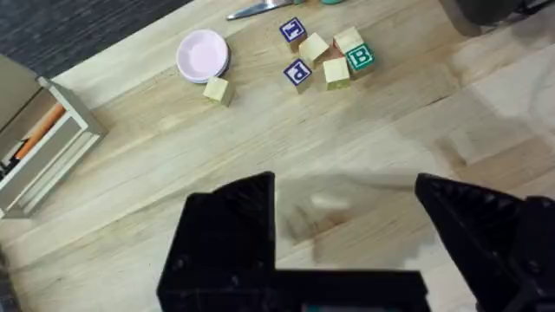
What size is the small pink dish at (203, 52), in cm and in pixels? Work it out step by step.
True size: about 8.4 cm
Edge pixels: (202, 29), (202, 82)
Size in pixels = 82 - 29 = 53 px
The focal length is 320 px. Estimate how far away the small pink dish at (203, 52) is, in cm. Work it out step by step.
Depth = focal length * true size / size in pixels = 320 * 8.4 / 53 = 50.7 cm
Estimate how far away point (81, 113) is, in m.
0.477
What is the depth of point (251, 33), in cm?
47.9
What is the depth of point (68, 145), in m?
0.485
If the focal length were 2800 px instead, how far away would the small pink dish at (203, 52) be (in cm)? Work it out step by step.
Depth = focal length * true size / size in pixels = 2800 * 8.4 / 53 = 443.8 cm
